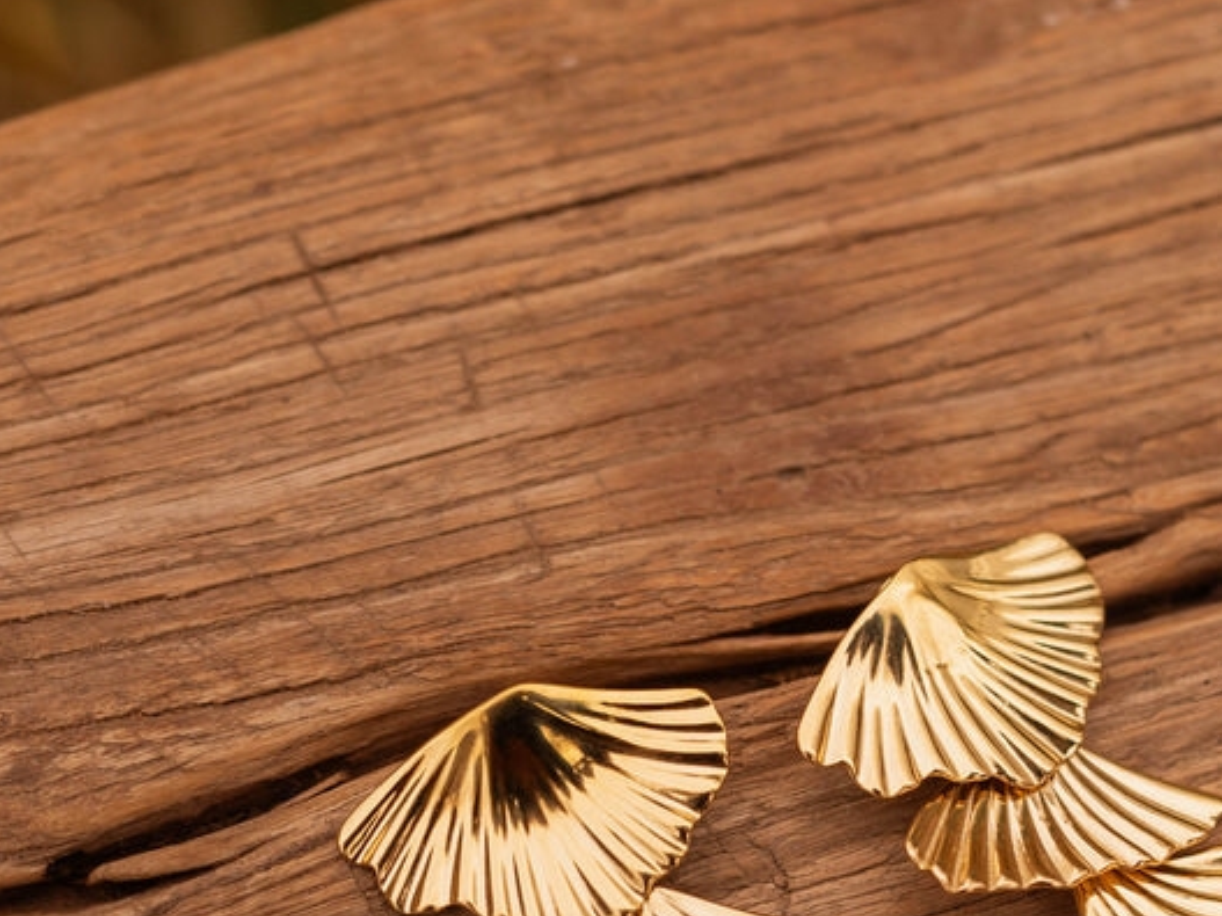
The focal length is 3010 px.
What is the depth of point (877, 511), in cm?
20.8
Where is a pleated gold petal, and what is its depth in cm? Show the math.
Position in the image: (546, 808)
Edges: (348, 859), (722, 754)
Size in pixels = sqrt((722 - 348)^2 + (859 - 754)^2) = 388 px
True size: about 2.5 cm
Depth = focal length * true size / size in pixels = 3010 * 2.5 / 388 = 19.4 cm
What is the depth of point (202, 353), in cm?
20.6
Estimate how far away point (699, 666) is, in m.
0.205
